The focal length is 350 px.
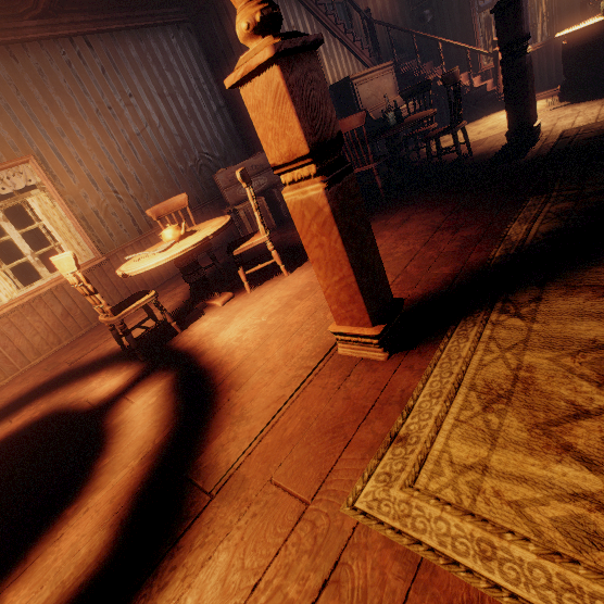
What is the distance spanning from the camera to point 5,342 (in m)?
4.67

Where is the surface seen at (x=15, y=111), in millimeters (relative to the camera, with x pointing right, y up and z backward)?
(-3909, 2594, -4765)

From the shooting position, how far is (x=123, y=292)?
5.74 meters

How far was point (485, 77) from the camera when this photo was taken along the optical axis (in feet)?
28.8

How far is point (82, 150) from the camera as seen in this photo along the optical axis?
5334mm

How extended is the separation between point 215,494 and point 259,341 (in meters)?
1.35

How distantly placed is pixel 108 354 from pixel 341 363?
3.15 m

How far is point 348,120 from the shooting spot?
488 cm

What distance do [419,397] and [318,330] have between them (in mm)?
1053

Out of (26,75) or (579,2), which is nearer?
(26,75)

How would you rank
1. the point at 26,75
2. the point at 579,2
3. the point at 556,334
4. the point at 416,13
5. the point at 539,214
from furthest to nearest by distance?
the point at 416,13 → the point at 579,2 → the point at 26,75 → the point at 539,214 → the point at 556,334

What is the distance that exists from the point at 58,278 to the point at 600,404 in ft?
19.8

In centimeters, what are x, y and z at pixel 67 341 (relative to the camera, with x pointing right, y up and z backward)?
(-353, -60, -518)

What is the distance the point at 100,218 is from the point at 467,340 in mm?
5685

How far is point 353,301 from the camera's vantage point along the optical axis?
2.00m

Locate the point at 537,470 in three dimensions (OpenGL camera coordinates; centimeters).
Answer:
(82, -59, -121)

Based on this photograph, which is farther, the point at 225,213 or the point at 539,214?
the point at 225,213

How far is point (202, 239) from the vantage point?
11.4 feet

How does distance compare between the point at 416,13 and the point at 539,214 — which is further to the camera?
the point at 416,13

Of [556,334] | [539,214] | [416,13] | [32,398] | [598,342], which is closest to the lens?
[598,342]

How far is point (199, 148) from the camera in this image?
22.1ft

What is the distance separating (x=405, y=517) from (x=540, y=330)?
1156 mm

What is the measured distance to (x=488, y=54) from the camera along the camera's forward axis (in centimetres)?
749
